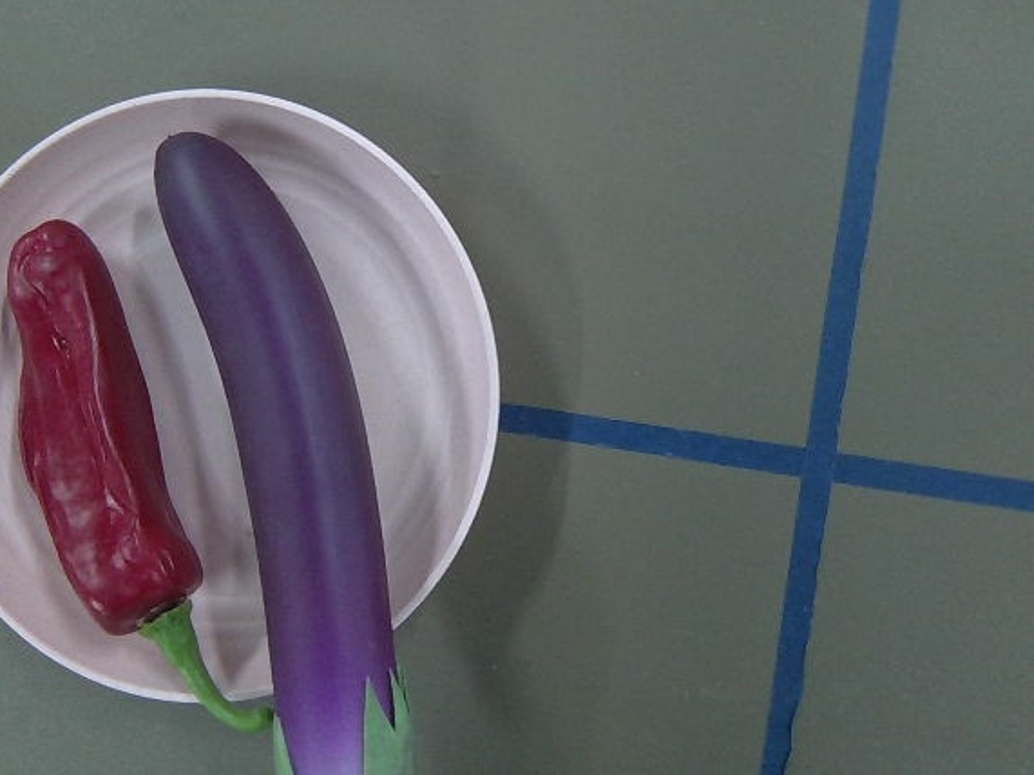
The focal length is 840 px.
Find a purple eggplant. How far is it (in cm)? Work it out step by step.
Pixel: (290, 451)
Edges: (240, 464), (366, 438)
Size in pixels = √((366 - 240)² + (464 - 438)²) = 129 px
Actual size ≈ 3.8 cm
Depth = focal length · actual size / size in pixels = 840 · 3.8 / 129 = 24.7 cm
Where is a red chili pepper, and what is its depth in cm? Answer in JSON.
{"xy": [91, 451], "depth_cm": 26.7}
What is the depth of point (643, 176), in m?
0.288
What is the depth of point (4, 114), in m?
0.314
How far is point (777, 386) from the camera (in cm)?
28.3
